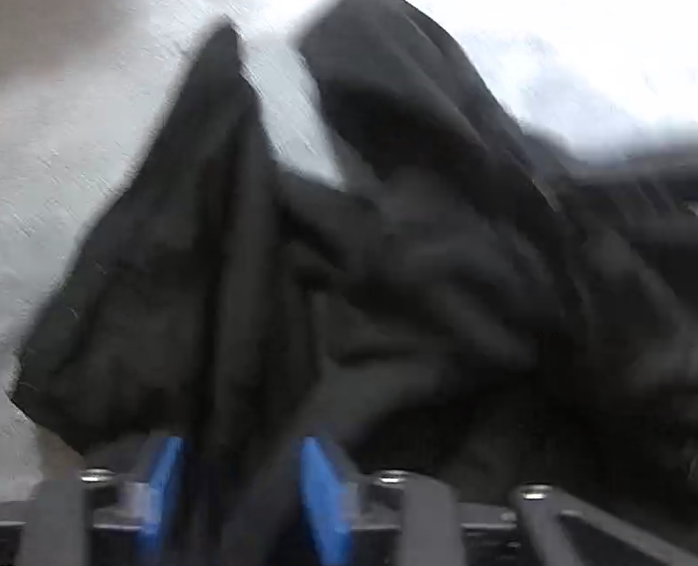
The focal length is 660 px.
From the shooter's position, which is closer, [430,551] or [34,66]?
[430,551]

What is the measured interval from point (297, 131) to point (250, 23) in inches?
2.82

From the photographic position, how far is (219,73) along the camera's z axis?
302 millimetres

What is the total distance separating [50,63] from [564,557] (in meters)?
0.342

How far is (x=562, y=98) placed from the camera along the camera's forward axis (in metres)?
0.349

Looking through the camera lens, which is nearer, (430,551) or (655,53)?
(430,551)

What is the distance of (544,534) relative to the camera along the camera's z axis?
0.281 ft

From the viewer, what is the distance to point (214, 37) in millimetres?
308

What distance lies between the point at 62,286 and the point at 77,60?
0.433 ft

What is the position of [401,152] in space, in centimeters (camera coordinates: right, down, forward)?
(2.4, -5.8, 29.0)

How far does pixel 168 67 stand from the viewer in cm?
32.5

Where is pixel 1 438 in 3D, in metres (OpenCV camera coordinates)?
(-0.161, 0.073, 0.272)

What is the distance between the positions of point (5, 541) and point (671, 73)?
421 mm

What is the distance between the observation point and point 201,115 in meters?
0.297

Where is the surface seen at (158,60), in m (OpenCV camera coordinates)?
(-0.098, -0.119, 0.325)

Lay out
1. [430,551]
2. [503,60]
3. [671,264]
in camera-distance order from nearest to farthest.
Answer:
[430,551] < [671,264] < [503,60]

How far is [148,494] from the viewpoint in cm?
9.7

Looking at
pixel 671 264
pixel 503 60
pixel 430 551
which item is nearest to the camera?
pixel 430 551

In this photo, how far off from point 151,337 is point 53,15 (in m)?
0.201

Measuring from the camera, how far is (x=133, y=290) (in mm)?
274

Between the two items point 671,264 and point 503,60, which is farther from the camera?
point 503,60

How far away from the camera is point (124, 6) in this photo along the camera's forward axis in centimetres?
33.0

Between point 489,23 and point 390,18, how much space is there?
9.4 centimetres
